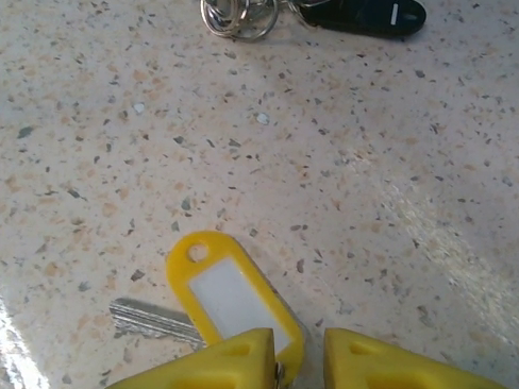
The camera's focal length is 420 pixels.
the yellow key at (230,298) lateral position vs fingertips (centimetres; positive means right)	-1.9
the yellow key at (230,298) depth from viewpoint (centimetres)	11.3
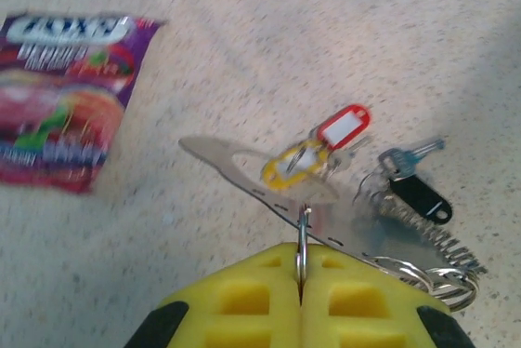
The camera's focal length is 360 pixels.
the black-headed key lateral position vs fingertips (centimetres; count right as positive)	8.1
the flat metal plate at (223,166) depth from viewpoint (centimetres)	26.1
